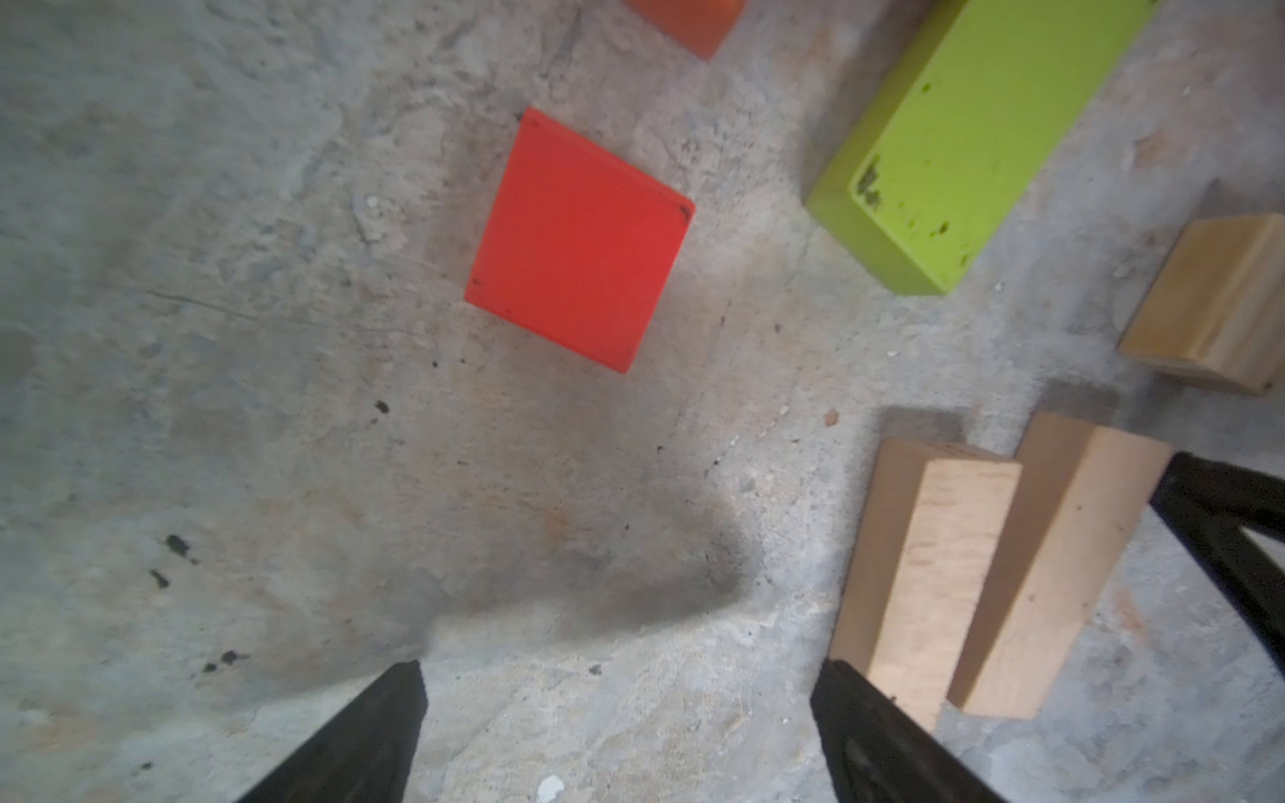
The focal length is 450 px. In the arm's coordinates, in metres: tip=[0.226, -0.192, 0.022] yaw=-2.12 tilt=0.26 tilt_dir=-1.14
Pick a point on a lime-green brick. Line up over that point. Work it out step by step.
Lime-green brick: pixel (997, 76)
Spot straight below the gripper: (604, 629)
Offset right in the image ~ 0.066 m
Offset up in the image ~ 0.108 m
Image right, in the arm's axes = (cos(yaw), sin(yaw)) = (cos(-2.12), sin(-2.12)) = (-0.522, -0.853)
Image up, in the arm's axes = (-sin(yaw), cos(yaw)) = (0.853, -0.522)
Move = offset right * image right + offset up * image up = 0.066 * (-0.522, -0.853) + 0.108 * (0.853, -0.522) = (0.058, -0.113) m
Target = tip + move = (0.226, -0.192) + (0.058, -0.113) = (0.284, -0.305) m
Length of the move = sqrt(0.058**2 + (-0.113)**2) = 0.127 m
Lined up to begin with (within 0.02 m)? 0.127 >= 0.02, so no
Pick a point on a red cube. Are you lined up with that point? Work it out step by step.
Red cube: pixel (586, 227)
Spot straight below the gripper: (604, 629)
Offset right in the image ~ -0.005 m
Offset up in the image ~ 0.085 m
Image right, in the arm's axes = (cos(yaw), sin(yaw)) = (cos(-2.12), sin(-2.12)) = (-0.522, -0.853)
Image up, in the arm's axes = (-sin(yaw), cos(yaw)) = (0.853, -0.522)
Move = offset right * image right + offset up * image up = -0.005 * (-0.522, -0.853) + 0.085 * (0.853, -0.522) = (0.075, -0.040) m
Target = tip + move = (0.226, -0.192) + (0.075, -0.040) = (0.301, -0.232) m
Length of the move = sqrt(0.075**2 + (-0.040)**2) = 0.085 m
Lined up (within 0.02 m)? 0.085 >= 0.02, so no
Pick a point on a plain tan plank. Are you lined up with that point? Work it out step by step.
Plain tan plank: pixel (1091, 470)
Spot straight below the gripper: (604, 629)
Offset right in the image ~ 0.111 m
Offset up in the image ~ 0.040 m
Image right, in the arm's axes = (cos(yaw), sin(yaw)) = (cos(-2.12), sin(-2.12)) = (-0.522, -0.853)
Image up, in the arm's axes = (-sin(yaw), cos(yaw)) = (0.853, -0.522)
Move = offset right * image right + offset up * image up = 0.111 * (-0.522, -0.853) + 0.040 * (0.853, -0.522) = (-0.024, -0.116) m
Target = tip + move = (0.226, -0.192) + (-0.024, -0.116) = (0.202, -0.308) m
Length of the move = sqrt((-0.024)**2 + (-0.116)**2) = 0.118 m
Lined up (within 0.02 m)? 0.118 >= 0.02, so no
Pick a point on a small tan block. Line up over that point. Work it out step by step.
Small tan block: pixel (944, 489)
Spot straight below the gripper: (604, 629)
Offset right in the image ~ 0.074 m
Offset up in the image ~ 0.037 m
Image right, in the arm's axes = (cos(yaw), sin(yaw)) = (cos(-2.12), sin(-2.12)) = (-0.522, -0.853)
Image up, in the arm's axes = (-sin(yaw), cos(yaw)) = (0.853, -0.522)
Move = offset right * image right + offset up * image up = 0.074 * (-0.522, -0.853) + 0.037 * (0.853, -0.522) = (-0.007, -0.082) m
Target = tip + move = (0.226, -0.192) + (-0.007, -0.082) = (0.219, -0.274) m
Length of the move = sqrt((-0.007)**2 + (-0.082)**2) = 0.082 m
Lined up to begin with (within 0.02 m)? 0.082 >= 0.02, so no
